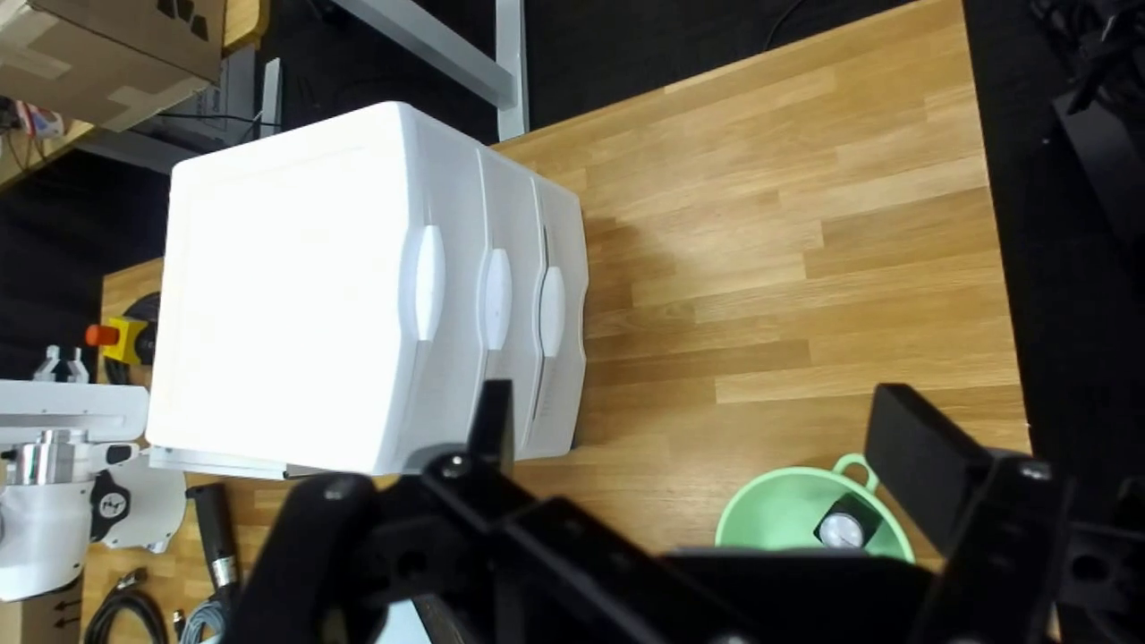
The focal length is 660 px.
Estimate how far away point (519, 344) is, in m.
0.55
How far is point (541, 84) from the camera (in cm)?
171.5
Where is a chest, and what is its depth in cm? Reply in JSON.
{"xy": [286, 285], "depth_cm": 54.7}
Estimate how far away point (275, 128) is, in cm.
231.7
